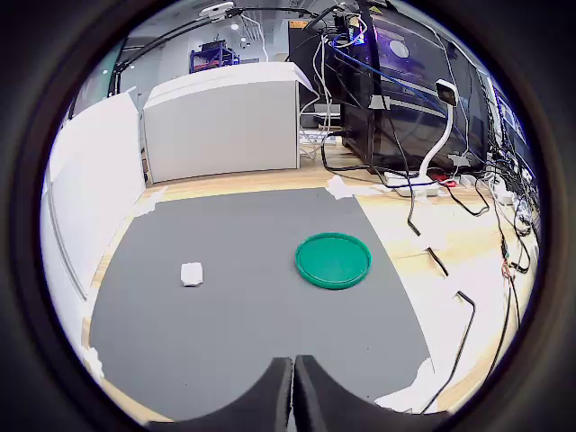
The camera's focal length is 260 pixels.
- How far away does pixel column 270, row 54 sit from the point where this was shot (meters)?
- about 4.259 m
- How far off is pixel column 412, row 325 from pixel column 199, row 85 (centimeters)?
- about 51.6 cm
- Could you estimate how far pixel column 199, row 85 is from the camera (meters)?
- about 0.393 m
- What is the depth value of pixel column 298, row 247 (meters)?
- about 0.293 m
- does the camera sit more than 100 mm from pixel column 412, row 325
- yes
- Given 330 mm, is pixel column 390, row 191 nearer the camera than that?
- no
